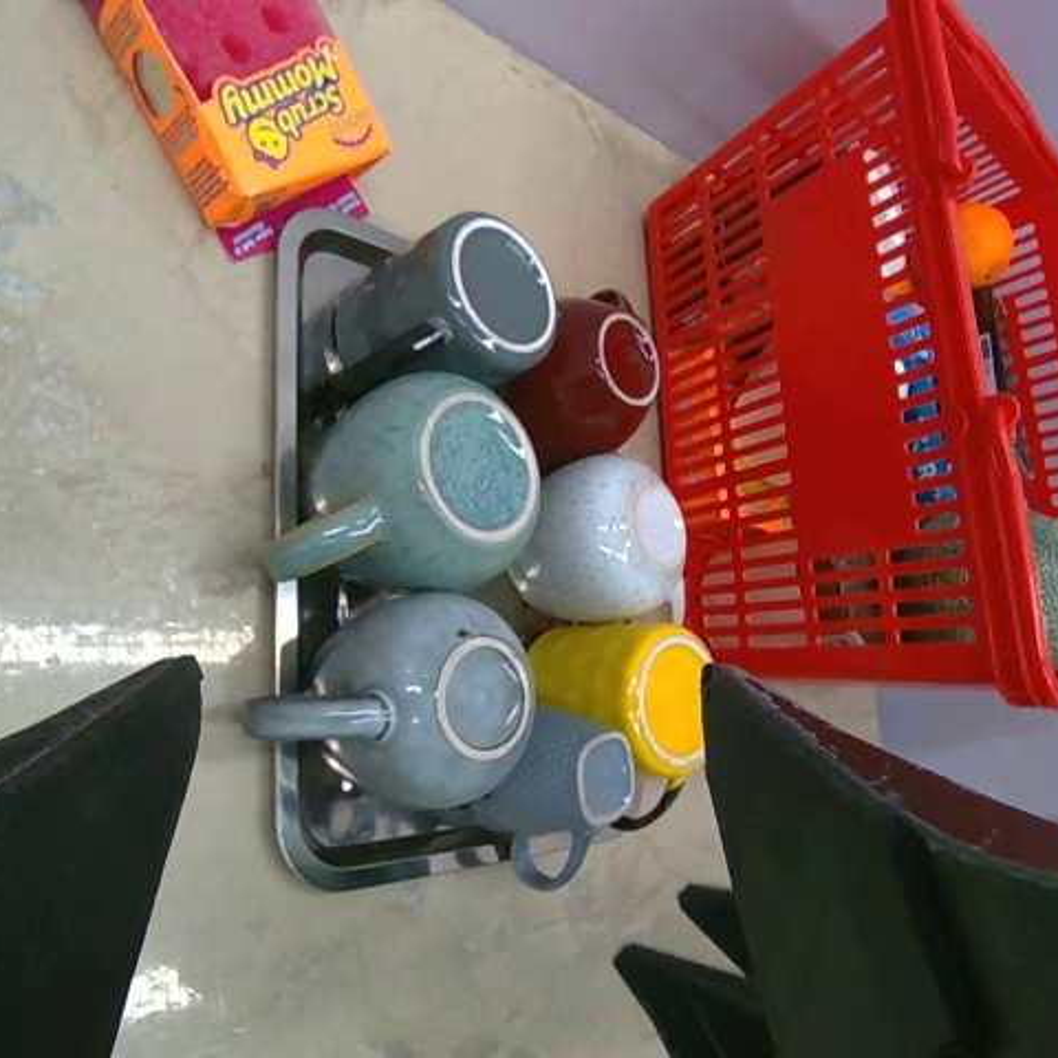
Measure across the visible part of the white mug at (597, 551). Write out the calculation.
True size: about 9.1 cm
Opposite edges: (596, 621), (600, 457)
Size in pixels = sqrt((600 - 596)^2 + (621 - 457)^2) = 164 px
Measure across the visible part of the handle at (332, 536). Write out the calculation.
True size: about 5.5 cm
Opposite edges: (264, 566), (382, 516)
Size in pixels = sqrt((382 - 264)^2 + (566 - 516)^2) = 128 px
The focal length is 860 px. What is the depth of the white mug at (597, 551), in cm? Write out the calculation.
Distance from the camera = focal length * true size / size in pixels = 860 * 9.1 / 164 = 47.7 cm
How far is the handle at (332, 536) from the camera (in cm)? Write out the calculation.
Distance from the camera = focal length * true size / size in pixels = 860 * 5.5 / 128 = 37.0 cm
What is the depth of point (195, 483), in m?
0.393
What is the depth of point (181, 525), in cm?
38.5
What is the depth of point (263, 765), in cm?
38.9
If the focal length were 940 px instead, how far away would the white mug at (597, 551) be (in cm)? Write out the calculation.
Distance from the camera = focal length * true size / size in pixels = 940 * 9.1 / 164 = 52.2 cm
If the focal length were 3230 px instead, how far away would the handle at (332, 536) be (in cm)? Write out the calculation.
Distance from the camera = focal length * true size / size in pixels = 3230 * 5.5 / 128 = 138.8 cm
